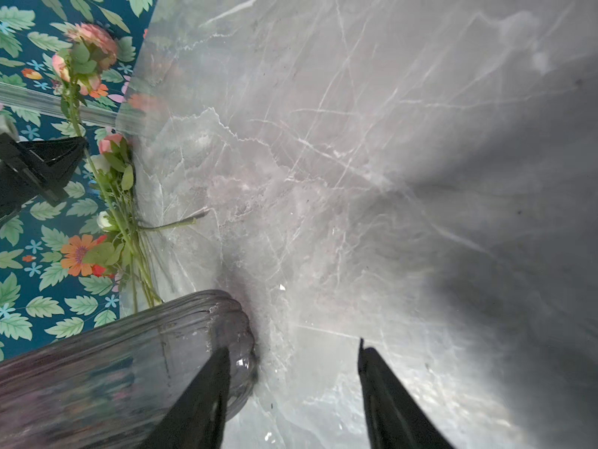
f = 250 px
Looking through the camera, point (451, 171) is about 11 centimetres away.
Looking through the camera, point (497, 29) is about 10 centimetres away.
Looking through the camera, point (367, 265) is about 14 centimetres away.
Looking through the camera, point (27, 133) is about 62 centimetres away.
Looking through the camera, point (347, 54) is about 15 centimetres away.
Looking through the camera, point (384, 338) is about 14 centimetres away.
Point (127, 191) is at a depth of 53 centimetres.
